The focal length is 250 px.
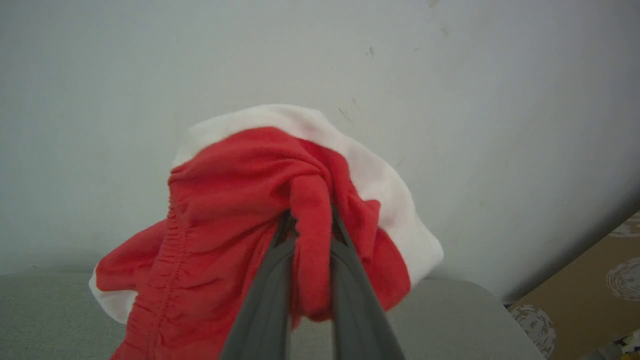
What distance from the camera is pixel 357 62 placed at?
37.2 cm

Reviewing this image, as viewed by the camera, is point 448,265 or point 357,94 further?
point 448,265

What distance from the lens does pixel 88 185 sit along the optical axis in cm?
39.3

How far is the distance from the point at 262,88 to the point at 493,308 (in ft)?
2.39

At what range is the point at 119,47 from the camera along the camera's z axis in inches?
11.81

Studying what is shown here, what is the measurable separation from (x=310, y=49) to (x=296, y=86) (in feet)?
0.18

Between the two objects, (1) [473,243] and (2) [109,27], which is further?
(1) [473,243]

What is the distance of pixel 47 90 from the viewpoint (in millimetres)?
306

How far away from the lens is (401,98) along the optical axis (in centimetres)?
42.0

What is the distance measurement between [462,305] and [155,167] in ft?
2.32

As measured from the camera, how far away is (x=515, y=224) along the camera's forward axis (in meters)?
0.72

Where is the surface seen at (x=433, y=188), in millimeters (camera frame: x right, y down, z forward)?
(263, -6, 563)

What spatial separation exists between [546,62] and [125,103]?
2.337 ft

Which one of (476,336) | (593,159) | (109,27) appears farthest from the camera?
(593,159)

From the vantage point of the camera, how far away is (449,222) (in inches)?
25.50

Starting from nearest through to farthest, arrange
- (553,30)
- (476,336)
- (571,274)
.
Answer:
(553,30) → (476,336) → (571,274)

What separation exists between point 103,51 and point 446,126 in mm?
553

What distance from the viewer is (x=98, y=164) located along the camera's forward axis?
1.237 feet

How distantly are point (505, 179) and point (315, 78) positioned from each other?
1.758ft

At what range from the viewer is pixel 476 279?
0.88 metres

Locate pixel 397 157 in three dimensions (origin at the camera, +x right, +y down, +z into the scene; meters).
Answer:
(0.156, -0.067, 0.490)

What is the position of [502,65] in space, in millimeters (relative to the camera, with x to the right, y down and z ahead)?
(323, -223, 420)
